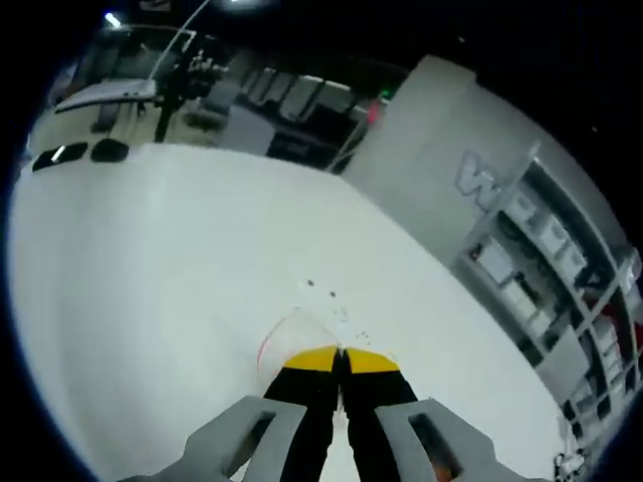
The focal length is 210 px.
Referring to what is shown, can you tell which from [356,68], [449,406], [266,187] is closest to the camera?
[449,406]

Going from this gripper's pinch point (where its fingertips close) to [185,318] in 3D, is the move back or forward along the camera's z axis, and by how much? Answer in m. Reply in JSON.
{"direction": "forward", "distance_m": 0.024}

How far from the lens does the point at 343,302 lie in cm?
28.9

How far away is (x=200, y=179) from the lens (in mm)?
331

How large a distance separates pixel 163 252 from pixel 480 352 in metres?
0.619

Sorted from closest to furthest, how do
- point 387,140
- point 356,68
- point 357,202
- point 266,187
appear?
1. point 266,187
2. point 357,202
3. point 387,140
4. point 356,68

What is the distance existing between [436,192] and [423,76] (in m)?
1.526

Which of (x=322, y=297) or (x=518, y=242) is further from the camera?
(x=518, y=242)

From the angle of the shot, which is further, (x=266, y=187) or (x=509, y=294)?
(x=509, y=294)

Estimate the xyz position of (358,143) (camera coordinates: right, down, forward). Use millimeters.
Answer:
(284, -1322, 2399)

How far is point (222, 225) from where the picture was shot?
0.276 meters

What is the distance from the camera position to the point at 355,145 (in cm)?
240.4

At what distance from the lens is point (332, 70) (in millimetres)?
2854

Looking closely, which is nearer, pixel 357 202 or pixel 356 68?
pixel 357 202

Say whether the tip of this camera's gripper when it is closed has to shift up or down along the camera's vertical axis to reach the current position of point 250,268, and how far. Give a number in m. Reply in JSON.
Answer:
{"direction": "up", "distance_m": 0.032}

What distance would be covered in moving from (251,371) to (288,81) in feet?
15.803

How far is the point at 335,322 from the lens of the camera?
0.252 meters

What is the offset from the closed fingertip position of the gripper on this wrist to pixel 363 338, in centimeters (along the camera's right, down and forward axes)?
(2.4, 5.8, 12.6)

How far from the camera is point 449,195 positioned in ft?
6.904

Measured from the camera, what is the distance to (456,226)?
2.109 meters

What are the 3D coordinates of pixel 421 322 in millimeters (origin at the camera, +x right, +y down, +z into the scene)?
(157, 133, 351)

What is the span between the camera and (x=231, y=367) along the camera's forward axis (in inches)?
5.72

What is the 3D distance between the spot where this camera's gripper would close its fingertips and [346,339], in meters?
0.123

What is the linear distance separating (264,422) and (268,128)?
6.963 ft

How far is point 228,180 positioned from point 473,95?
286.9 cm

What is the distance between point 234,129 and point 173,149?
197.2cm

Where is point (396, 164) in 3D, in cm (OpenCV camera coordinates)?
(71.2, -99.9, 227.7)
